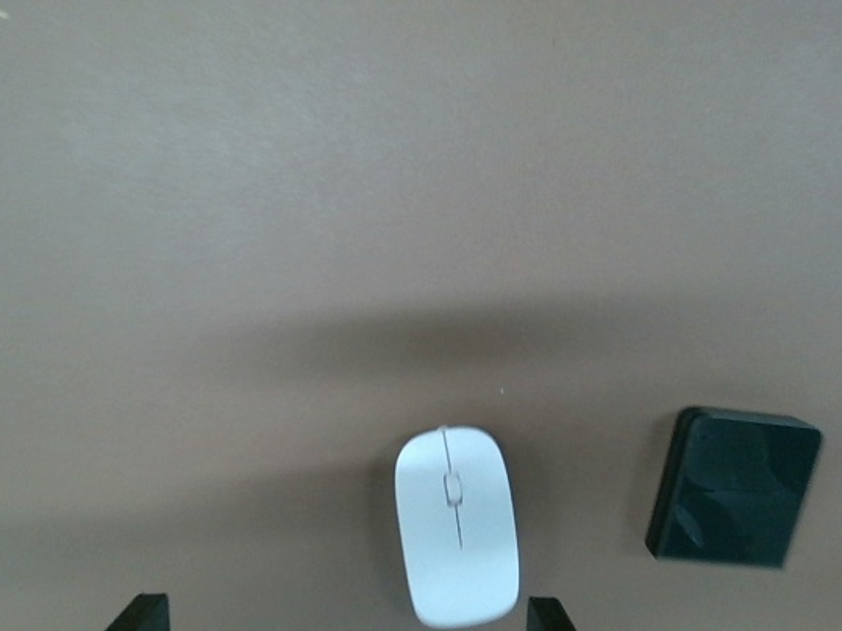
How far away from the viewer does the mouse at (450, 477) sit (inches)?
12.1in.
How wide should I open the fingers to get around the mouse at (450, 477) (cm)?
6.0cm.
